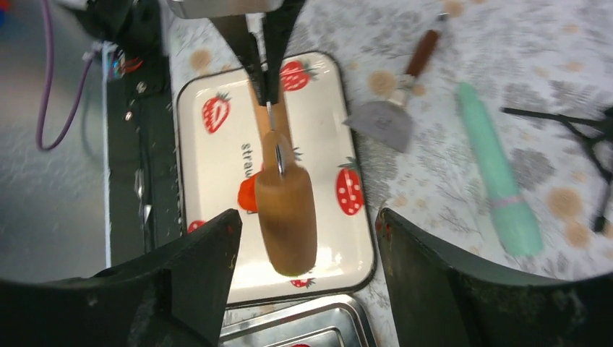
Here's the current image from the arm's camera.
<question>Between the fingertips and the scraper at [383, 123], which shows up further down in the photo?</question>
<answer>the fingertips</answer>
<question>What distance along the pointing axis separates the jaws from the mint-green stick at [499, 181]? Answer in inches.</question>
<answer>approx. 6.3 inches</answer>
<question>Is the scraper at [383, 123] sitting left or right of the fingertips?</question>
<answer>right</answer>
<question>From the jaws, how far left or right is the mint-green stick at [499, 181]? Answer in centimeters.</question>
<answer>right by 23.4 centimeters</answer>
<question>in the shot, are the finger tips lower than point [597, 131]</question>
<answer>yes</answer>
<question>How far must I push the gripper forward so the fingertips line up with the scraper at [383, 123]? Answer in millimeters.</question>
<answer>approx. 253 millimeters</answer>
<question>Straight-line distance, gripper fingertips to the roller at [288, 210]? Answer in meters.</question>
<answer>approx. 0.011 meters</answer>
